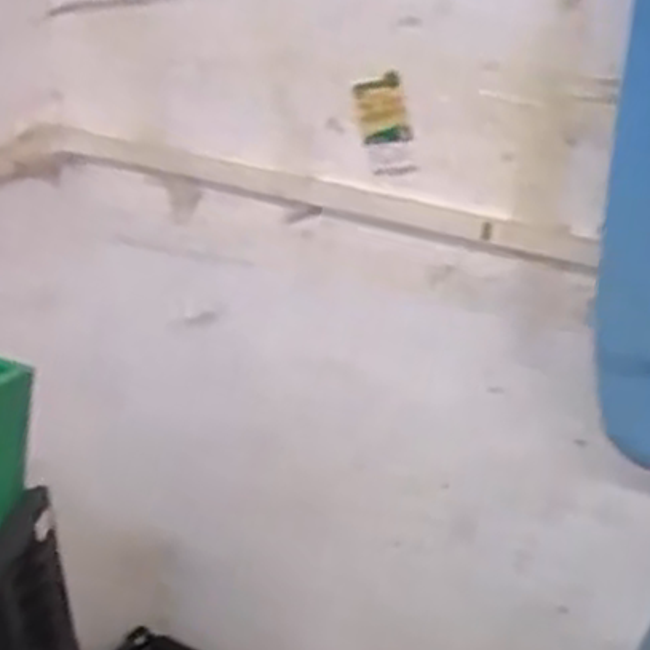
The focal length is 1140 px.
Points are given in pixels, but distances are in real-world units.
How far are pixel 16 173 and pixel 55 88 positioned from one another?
12.0 centimetres

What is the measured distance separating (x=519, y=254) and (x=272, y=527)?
1.818ft

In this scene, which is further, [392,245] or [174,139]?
[174,139]

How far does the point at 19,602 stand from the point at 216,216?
0.513 metres

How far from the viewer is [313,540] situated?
1.464 m

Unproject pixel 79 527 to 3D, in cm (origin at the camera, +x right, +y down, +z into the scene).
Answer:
(-34.7, 28.8, 161.8)

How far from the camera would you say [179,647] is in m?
1.678

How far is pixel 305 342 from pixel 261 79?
30.8 cm

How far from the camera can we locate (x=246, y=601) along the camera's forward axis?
5.137 feet

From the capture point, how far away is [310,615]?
1516 millimetres

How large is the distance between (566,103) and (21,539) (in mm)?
664

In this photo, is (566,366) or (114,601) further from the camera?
(114,601)

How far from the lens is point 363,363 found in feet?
4.306

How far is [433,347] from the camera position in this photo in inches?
49.02

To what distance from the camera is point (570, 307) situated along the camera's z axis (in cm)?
110.1

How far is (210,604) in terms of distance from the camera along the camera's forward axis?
5.267 feet

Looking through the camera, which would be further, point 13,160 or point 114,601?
point 114,601

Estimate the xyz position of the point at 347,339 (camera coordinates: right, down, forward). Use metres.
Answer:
(0.027, 0.017, 1.316)

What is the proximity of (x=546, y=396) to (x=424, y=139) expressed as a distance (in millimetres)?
297

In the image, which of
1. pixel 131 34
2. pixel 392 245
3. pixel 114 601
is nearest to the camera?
pixel 392 245

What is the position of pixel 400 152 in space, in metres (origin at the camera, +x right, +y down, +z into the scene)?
(0.080, -0.182, 1.205)

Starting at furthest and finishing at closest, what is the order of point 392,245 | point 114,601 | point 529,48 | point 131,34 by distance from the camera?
point 114,601 > point 131,34 > point 392,245 > point 529,48

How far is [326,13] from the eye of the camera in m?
1.208
